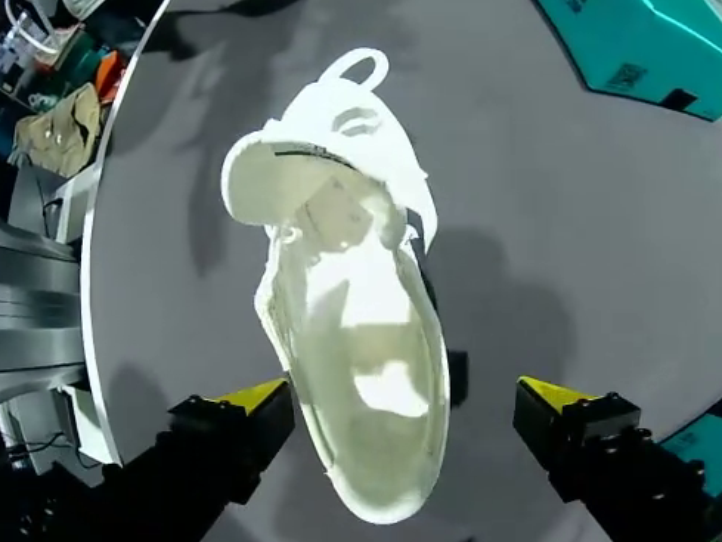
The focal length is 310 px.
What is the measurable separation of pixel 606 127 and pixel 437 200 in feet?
0.686

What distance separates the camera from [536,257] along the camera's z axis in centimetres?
22.2

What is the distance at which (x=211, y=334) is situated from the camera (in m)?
0.254

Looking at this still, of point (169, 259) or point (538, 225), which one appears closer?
point (538, 225)

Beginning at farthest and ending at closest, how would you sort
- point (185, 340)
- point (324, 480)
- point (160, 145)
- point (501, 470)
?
point (160, 145) > point (185, 340) > point (324, 480) > point (501, 470)

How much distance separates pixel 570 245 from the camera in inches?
8.59

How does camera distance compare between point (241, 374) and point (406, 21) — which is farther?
point (406, 21)

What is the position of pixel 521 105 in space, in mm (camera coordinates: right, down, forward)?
(147, -159, 239)

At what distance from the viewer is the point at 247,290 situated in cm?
25.3

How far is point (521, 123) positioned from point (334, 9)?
266mm

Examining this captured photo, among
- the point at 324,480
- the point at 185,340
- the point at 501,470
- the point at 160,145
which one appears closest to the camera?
the point at 501,470

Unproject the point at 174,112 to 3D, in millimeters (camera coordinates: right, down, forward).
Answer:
(-233, -188, 296)

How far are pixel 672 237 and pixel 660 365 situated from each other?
5.30 inches

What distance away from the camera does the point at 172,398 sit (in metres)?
0.255

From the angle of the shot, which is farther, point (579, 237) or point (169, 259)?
point (169, 259)

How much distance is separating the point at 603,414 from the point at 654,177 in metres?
0.317

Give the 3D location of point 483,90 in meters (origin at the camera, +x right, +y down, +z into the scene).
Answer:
(0.111, -0.173, 0.245)

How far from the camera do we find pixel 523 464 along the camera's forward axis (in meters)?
0.202

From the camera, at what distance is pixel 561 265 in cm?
21.8

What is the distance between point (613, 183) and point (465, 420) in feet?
0.840

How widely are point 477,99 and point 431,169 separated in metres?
0.089

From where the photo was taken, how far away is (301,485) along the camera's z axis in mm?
228

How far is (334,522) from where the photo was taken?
0.219 meters
